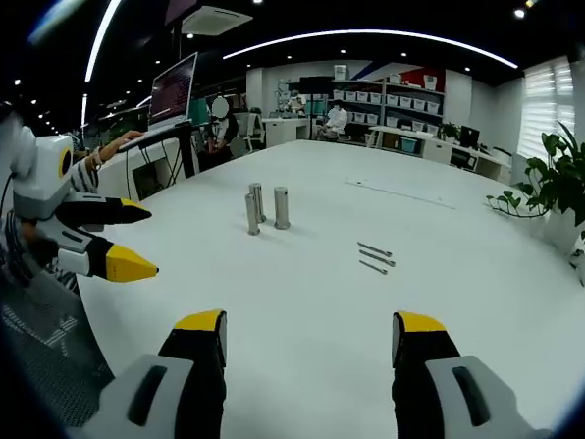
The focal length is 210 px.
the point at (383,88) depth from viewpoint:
379.4cm.
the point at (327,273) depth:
25.2cm.
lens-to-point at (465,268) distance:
24.3cm.
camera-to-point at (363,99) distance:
409.3cm.
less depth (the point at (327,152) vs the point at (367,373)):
The point at (367,373).
